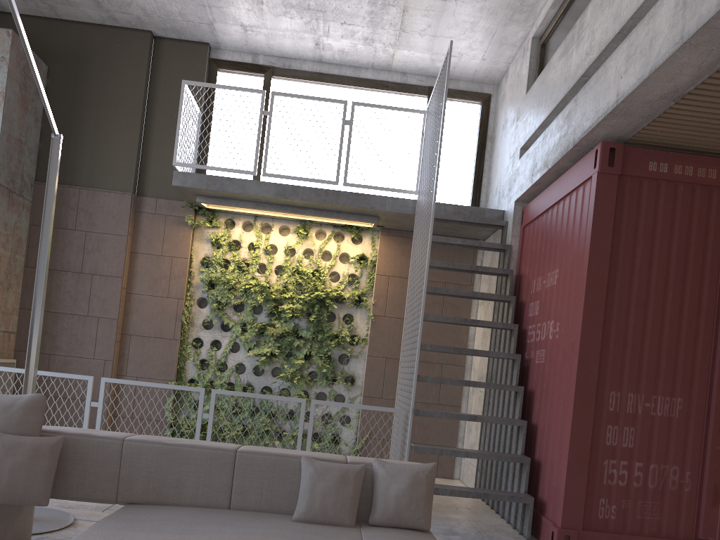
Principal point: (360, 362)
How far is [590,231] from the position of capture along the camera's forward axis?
460 centimetres

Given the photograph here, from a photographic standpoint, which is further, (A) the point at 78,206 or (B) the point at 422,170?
(A) the point at 78,206

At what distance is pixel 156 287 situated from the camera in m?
7.52

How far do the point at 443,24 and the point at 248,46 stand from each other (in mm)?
2460

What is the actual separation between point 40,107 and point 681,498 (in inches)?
310

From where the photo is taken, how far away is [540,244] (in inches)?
230

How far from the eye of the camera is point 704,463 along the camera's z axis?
464cm

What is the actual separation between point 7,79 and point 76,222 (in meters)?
1.61

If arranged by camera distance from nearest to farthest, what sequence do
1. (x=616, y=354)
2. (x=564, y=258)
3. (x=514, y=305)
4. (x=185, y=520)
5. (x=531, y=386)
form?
(x=185, y=520)
(x=616, y=354)
(x=564, y=258)
(x=531, y=386)
(x=514, y=305)

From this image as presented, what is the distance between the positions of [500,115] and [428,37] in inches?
51.3

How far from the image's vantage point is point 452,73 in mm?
7694

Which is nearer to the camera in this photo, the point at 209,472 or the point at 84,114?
the point at 209,472

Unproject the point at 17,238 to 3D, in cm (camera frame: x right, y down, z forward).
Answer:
(-396, -144, 713)

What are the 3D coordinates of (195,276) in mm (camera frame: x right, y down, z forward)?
(-2042, -1072, 7669)

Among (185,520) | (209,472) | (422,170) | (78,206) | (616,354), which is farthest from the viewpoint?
(78,206)

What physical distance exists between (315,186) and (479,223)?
222cm

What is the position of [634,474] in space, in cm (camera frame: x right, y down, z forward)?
(205, 83, 460)

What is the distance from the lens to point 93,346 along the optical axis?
24.1ft

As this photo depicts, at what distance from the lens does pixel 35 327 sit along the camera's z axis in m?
4.32

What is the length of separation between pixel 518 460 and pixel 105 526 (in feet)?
11.0

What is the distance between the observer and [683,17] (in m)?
3.36

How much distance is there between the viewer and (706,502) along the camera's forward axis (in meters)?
4.58

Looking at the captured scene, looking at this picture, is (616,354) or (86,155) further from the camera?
(86,155)
